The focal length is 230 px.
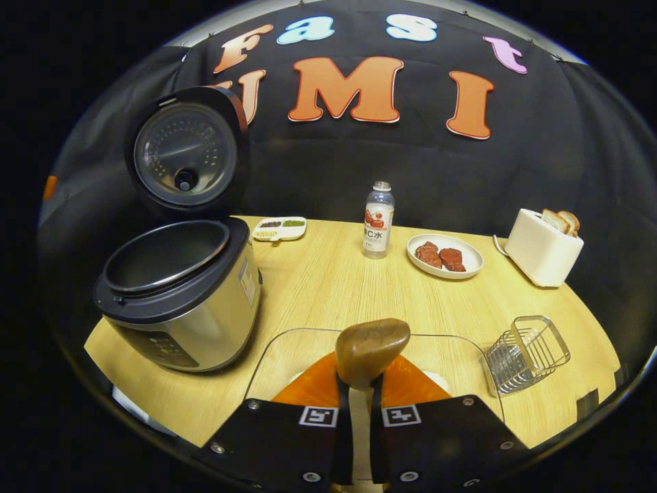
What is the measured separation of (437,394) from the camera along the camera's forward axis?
7.0 centimetres

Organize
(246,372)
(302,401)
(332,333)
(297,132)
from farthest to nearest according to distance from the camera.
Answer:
(297,132), (332,333), (246,372), (302,401)

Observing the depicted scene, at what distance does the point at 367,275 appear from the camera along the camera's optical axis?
17.16 inches

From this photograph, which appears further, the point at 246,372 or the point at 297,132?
the point at 297,132

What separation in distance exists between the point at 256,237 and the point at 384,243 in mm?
344

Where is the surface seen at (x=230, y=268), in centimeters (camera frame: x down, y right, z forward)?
(2.5, -10.4, 21.3)

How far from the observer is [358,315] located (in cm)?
32.9

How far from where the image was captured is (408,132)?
56.1cm

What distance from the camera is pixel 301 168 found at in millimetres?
698

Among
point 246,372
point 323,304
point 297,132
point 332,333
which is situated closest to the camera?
point 246,372

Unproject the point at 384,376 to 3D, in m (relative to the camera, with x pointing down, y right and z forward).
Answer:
(0.078, 0.027, 0.094)

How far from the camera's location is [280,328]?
0.31 m

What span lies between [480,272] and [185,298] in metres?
0.56

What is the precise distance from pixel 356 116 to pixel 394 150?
0.565 feet

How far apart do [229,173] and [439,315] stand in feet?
1.33

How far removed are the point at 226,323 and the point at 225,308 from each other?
20mm

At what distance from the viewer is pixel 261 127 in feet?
2.10

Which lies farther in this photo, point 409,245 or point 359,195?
point 359,195

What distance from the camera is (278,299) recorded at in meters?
0.37

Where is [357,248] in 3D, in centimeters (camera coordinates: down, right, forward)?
(0.7, 7.3, 54.7)

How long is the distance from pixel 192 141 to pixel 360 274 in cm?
40.6

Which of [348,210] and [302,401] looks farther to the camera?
[348,210]

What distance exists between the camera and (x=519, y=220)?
438mm
